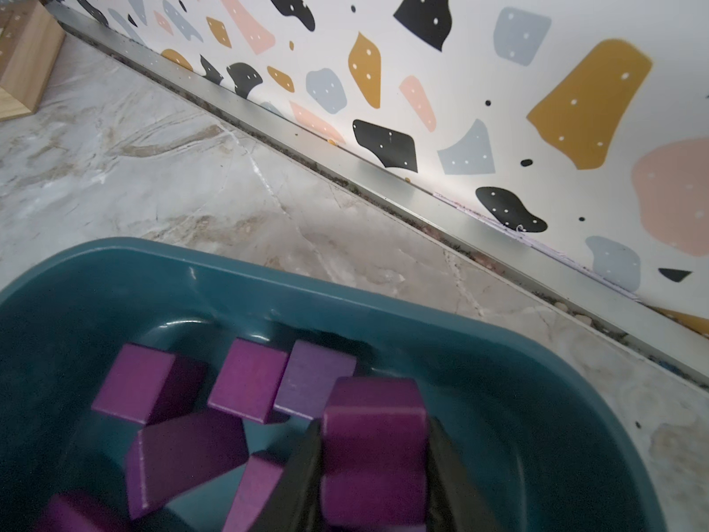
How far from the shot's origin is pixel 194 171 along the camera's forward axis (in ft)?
0.781

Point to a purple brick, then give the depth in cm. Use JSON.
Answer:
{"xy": [370, 405], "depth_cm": 8.5}

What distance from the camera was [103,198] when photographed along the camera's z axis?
23.7 centimetres

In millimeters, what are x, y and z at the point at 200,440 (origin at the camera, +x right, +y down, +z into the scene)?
(-70, 75, 144)

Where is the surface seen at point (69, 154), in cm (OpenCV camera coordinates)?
(-23.2, -8.6, 26.2)

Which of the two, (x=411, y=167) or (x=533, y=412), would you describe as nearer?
(x=533, y=412)

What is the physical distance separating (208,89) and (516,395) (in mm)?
350

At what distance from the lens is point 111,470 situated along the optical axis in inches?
6.26

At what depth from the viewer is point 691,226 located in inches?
5.19

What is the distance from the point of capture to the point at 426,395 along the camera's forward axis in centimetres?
15.0

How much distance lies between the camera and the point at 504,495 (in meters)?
0.130

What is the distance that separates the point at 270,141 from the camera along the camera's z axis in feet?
0.904

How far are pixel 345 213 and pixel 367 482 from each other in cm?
15.4

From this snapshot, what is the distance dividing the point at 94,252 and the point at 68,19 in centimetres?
43.1

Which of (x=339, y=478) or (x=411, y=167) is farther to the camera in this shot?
(x=411, y=167)

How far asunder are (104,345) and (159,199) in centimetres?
10.6

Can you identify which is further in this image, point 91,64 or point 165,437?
point 91,64

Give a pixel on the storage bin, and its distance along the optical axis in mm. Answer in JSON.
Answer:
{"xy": [508, 383], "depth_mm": 119}

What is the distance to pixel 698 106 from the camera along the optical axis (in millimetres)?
102
